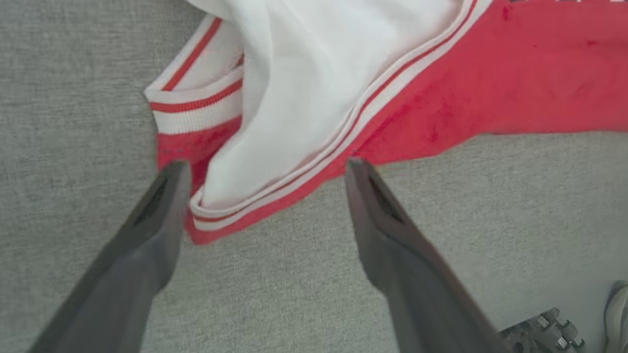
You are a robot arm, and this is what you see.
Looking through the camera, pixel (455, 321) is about 3 inches away.
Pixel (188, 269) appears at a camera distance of 7 inches.
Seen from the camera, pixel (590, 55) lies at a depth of 9 inches.
